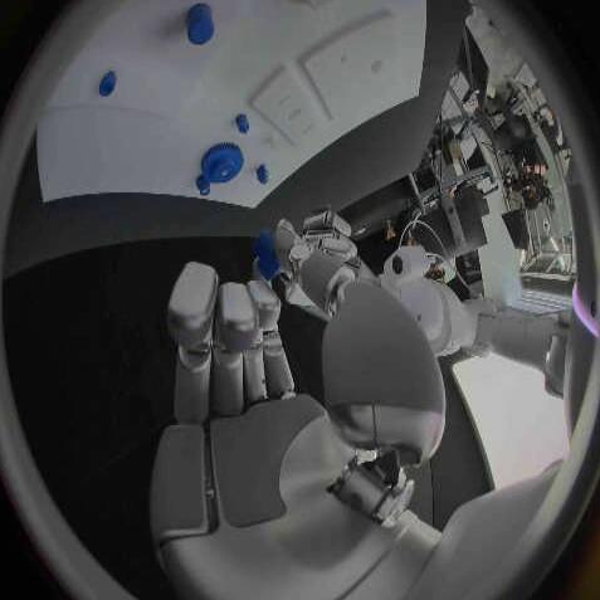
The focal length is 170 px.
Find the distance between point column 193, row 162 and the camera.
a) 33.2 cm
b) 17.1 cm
b
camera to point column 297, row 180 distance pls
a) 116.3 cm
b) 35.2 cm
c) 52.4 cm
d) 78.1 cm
b
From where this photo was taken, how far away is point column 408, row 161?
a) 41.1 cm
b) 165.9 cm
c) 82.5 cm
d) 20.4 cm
a
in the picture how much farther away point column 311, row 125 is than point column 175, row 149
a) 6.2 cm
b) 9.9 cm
a
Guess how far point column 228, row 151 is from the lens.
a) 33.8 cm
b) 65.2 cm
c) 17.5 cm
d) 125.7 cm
c
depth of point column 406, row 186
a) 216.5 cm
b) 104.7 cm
b
